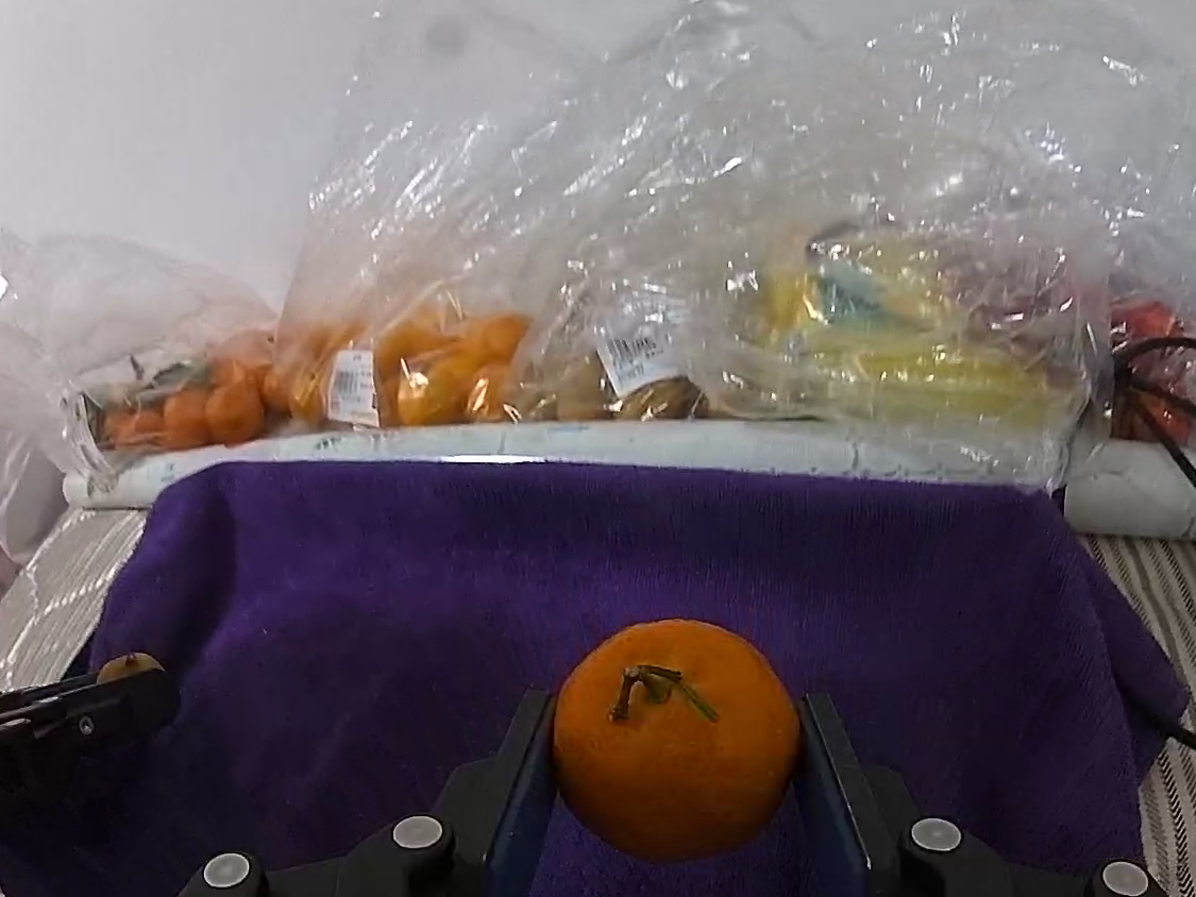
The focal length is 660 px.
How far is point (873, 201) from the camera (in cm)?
22.2
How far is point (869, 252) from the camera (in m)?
0.216
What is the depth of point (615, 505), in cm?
19.9
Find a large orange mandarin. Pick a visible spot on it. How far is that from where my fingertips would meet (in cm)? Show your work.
Where the fingertips would meet: at (682, 723), depth ≈ 12.9 cm
Large orange mandarin: at (673, 723), depth ≈ 9.6 cm
Forward = object depth - fingertip depth = 9.6 - 12.9 = -3.3 cm
Right of the fingertips ≈ -0.2 cm
Down from the fingertips ≈ -0.9 cm
Distance = √(forward² + right² + down²) = √((-3.3)² + (-0.2)² + (-0.9)²) = 3.4 cm
